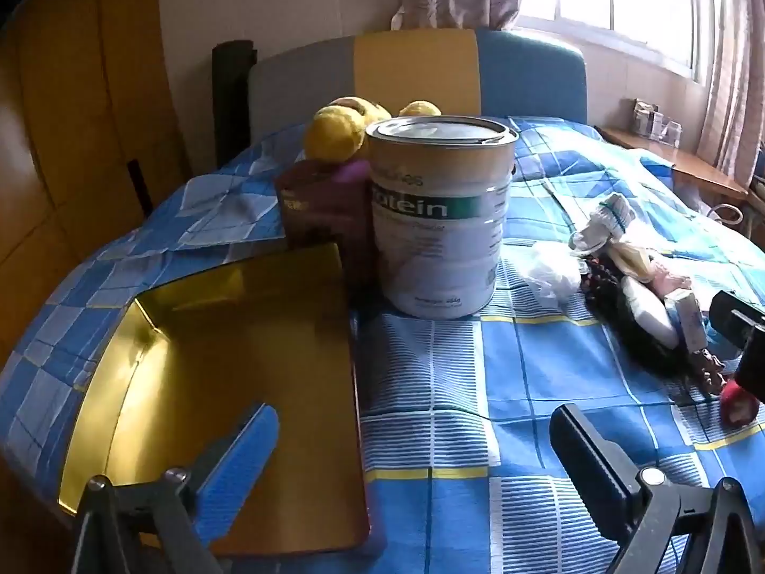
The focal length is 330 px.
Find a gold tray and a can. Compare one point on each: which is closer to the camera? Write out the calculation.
Gold tray: at (210, 344), depth ≈ 29.2 cm
Can: at (441, 172), depth ≈ 21.4 cm
Compare the depths: 21.4 < 29.2
Closer to the camera: can
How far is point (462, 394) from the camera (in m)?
0.24
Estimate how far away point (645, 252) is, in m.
0.32
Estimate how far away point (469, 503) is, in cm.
17.4
